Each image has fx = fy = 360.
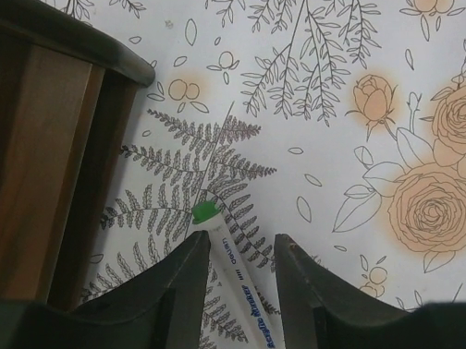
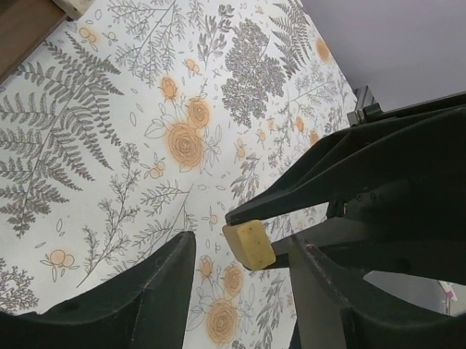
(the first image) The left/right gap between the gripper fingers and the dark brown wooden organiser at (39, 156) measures 2.6 in left.
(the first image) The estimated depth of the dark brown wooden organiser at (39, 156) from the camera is 4.6 in.
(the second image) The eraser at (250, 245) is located 0.8 in from the end effector's fingertips.
